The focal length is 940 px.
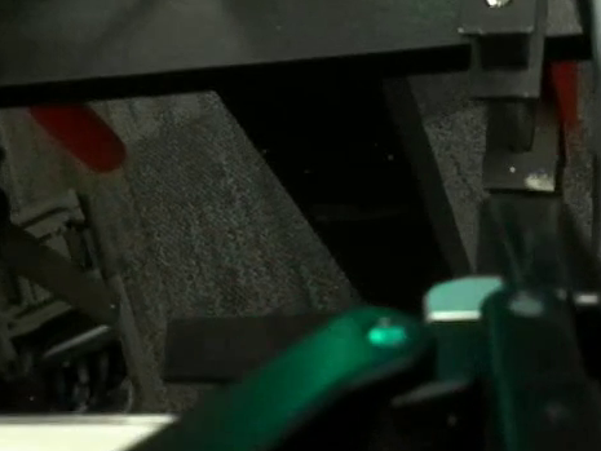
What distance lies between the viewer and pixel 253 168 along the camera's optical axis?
48.67 inches

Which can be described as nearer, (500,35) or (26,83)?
(500,35)

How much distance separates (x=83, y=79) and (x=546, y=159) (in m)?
0.15

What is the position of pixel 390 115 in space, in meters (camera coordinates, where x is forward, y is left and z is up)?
(0.464, -0.045, 0.054)

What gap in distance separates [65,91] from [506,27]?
0.517ft

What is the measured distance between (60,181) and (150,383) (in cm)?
32.5

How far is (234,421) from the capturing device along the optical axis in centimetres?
11.0

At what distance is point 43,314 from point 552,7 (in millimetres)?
1053

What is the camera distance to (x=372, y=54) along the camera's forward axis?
281 millimetres

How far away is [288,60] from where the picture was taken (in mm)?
287

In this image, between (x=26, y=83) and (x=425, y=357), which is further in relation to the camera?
(x=26, y=83)

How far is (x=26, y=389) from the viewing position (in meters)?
1.19

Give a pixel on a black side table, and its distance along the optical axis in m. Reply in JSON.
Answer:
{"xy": [211, 17], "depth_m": 0.300}

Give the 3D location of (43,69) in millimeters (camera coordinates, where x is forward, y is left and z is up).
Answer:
(313, 81, 50)

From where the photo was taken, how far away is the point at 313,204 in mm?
579

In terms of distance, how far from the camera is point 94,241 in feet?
4.11

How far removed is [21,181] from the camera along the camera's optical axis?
1.34 metres

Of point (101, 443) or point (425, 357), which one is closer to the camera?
point (425, 357)
